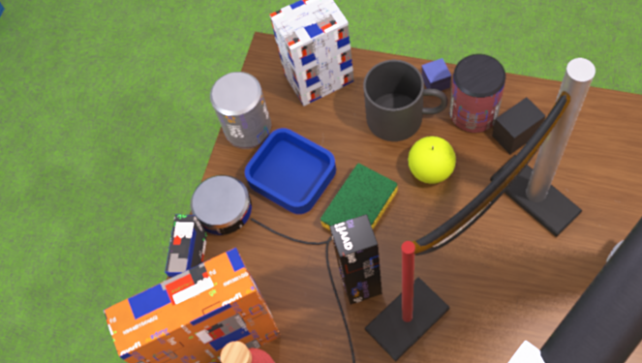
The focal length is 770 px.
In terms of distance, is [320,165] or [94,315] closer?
[320,165]

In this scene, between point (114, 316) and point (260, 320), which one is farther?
point (260, 320)

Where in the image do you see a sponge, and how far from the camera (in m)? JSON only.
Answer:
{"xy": [360, 197], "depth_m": 1.117}

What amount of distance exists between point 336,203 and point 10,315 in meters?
1.136

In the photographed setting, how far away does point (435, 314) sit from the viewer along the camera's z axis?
104.3 cm

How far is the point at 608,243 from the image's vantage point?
42.38 inches

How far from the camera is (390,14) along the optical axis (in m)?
2.181

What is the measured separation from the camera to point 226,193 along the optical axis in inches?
44.44

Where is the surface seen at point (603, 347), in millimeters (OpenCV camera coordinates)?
(164, 97, 447)

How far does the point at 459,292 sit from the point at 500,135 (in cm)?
24.5

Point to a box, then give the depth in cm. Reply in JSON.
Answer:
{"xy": [357, 258], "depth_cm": 92.4}

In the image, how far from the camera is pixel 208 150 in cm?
204.6

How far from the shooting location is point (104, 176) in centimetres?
204.2

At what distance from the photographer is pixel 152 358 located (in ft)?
3.003

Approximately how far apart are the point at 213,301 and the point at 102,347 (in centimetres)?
107.0

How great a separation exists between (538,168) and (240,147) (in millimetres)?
449

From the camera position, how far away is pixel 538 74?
2.051m

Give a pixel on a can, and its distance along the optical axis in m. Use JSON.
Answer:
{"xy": [241, 109], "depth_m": 1.099}

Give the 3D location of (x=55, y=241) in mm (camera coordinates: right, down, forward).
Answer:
(-665, 150, 1974)

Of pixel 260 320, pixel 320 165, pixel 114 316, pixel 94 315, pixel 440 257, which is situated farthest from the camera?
pixel 94 315
